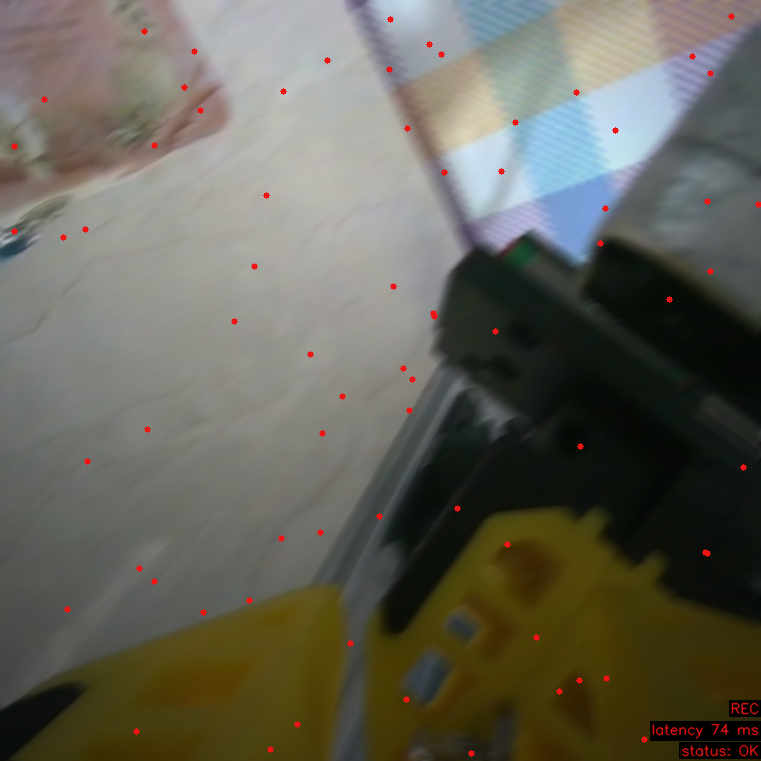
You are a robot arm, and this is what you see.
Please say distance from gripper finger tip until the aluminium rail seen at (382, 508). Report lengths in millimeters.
431

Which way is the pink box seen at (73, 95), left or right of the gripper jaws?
left

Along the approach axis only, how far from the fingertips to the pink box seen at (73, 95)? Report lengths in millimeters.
215

